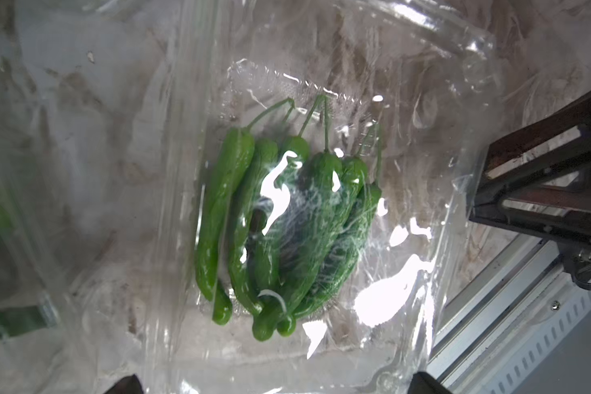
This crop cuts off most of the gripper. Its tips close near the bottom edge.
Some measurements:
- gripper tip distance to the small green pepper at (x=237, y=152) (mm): 100
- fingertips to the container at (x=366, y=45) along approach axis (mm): 135
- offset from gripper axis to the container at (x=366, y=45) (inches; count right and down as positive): [2.2, -4.3]
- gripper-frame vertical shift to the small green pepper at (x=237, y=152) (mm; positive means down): -59
